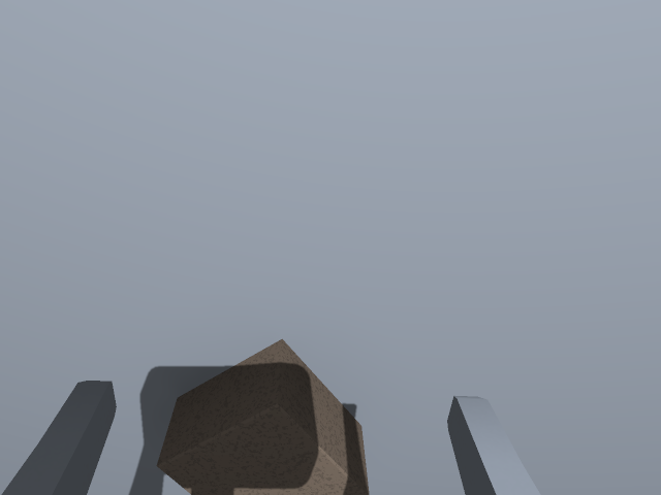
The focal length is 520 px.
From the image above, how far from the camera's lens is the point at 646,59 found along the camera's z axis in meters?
0.176

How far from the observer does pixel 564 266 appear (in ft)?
0.697

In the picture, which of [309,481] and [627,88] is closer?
[627,88]

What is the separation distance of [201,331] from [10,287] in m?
0.081

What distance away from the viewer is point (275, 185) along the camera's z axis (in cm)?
19.1

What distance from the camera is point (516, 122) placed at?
18.4 centimetres

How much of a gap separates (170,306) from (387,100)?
12.0 cm

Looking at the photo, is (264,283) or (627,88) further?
(264,283)

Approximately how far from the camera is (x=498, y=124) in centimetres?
18.4

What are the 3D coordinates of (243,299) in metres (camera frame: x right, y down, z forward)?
(-0.036, 0.022, 0.215)

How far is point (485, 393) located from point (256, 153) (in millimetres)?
151

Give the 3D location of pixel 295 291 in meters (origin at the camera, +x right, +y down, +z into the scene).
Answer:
(-0.014, 0.018, 0.214)

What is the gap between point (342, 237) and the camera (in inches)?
7.98

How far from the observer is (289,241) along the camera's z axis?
203 millimetres

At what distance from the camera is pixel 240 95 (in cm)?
17.5

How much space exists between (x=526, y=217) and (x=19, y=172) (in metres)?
0.189
